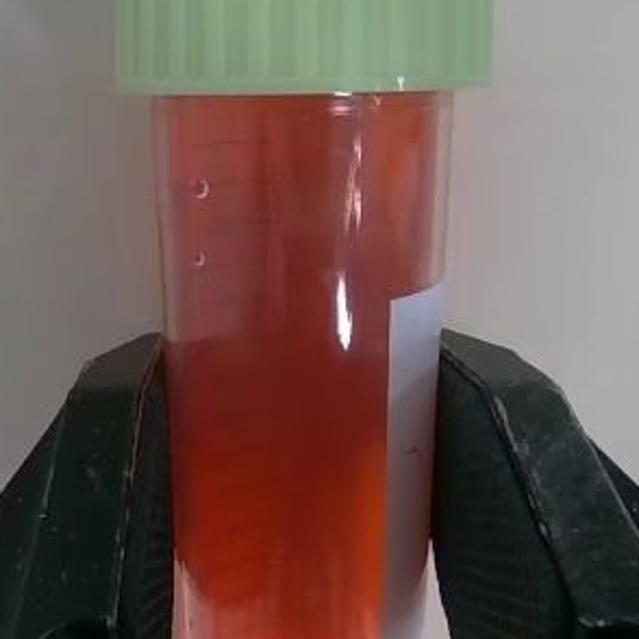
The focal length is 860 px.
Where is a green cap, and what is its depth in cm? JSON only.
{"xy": [311, 11], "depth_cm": 7.2}
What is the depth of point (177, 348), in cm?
8.9
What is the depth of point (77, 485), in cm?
7.1
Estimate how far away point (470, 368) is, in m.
0.085
